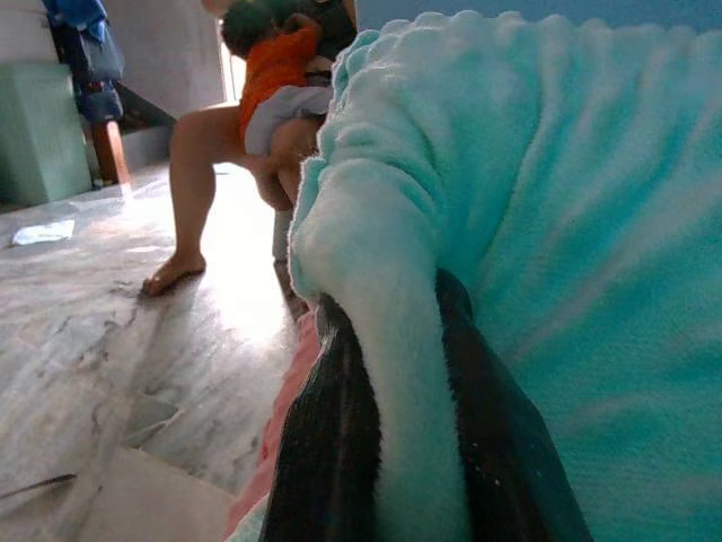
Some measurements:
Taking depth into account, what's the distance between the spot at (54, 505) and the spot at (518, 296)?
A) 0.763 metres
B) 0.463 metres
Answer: A)
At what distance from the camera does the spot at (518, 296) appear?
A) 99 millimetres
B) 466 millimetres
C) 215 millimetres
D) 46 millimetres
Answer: A)
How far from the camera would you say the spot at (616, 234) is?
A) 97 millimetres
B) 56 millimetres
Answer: A)
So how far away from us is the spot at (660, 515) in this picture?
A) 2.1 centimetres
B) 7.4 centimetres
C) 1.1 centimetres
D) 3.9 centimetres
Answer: B)
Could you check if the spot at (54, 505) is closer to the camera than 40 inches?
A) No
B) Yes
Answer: B)
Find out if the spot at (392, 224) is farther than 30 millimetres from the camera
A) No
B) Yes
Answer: B)
